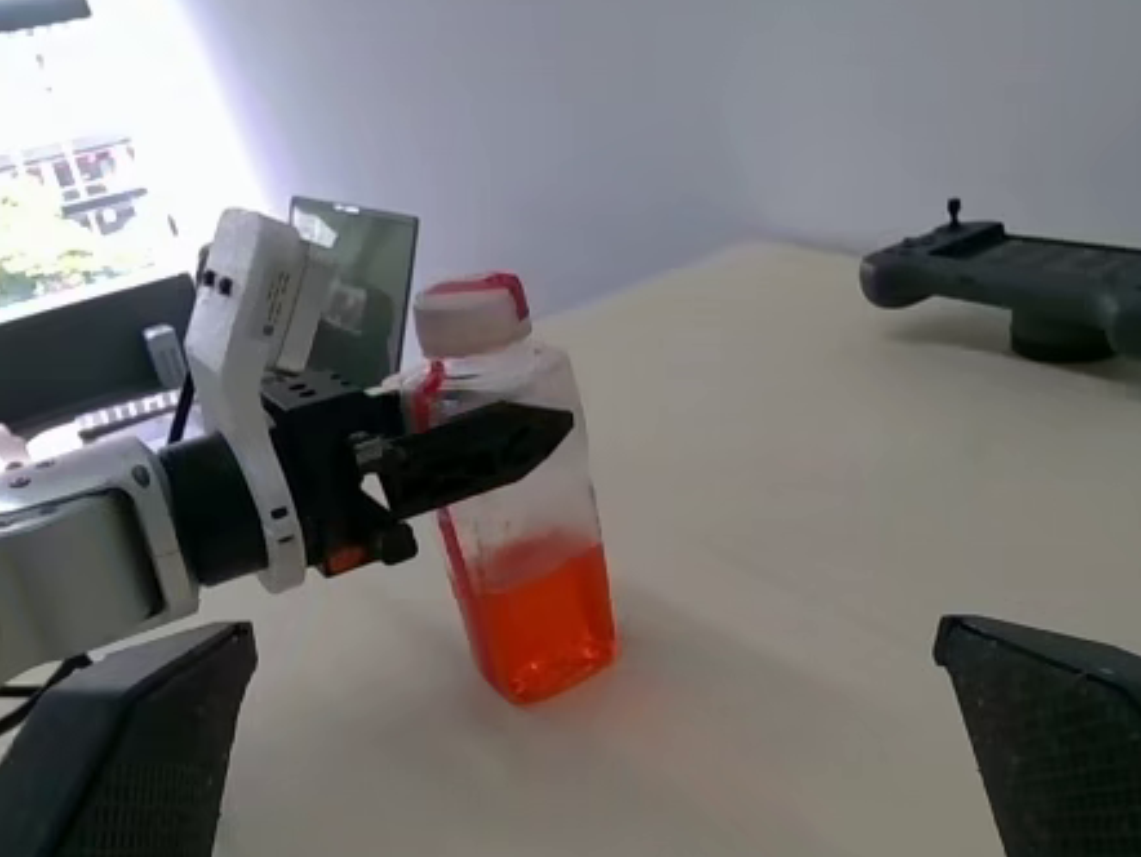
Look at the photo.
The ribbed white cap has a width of 25 millimeters.
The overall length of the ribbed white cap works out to 39 millimeters.
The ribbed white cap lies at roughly 342 millimeters from the camera.
